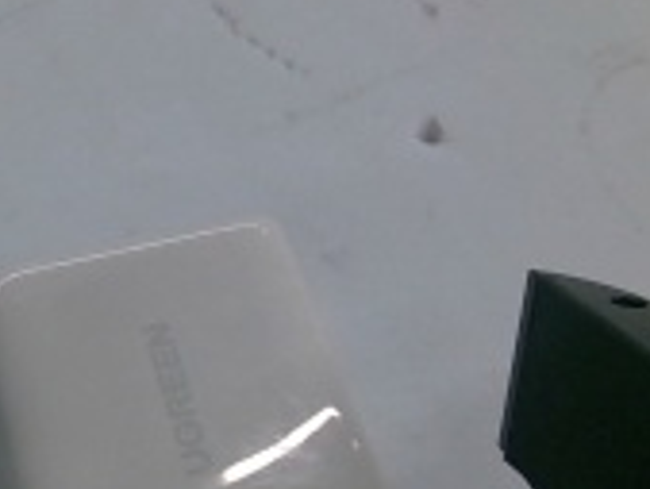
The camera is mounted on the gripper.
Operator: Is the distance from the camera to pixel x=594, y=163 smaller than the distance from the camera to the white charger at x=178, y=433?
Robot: no
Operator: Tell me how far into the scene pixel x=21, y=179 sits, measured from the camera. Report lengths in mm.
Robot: 148 millimeters
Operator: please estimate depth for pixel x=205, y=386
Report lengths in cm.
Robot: 10.7 centimeters
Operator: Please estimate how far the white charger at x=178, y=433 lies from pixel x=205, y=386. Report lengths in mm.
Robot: 7 millimeters
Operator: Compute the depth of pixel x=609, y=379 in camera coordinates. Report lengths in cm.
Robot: 9.3 centimeters
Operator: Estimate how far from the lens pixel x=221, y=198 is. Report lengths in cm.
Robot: 15.5 centimeters
